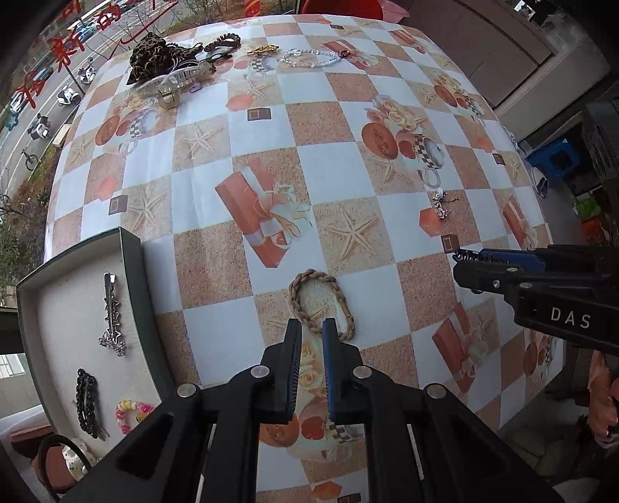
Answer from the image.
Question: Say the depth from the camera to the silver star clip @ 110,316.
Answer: 15.6 cm

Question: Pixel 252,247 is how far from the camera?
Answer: 19.9 cm

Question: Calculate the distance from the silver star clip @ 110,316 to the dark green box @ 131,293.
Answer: 5.3 cm

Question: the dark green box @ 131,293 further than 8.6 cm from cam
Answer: Yep

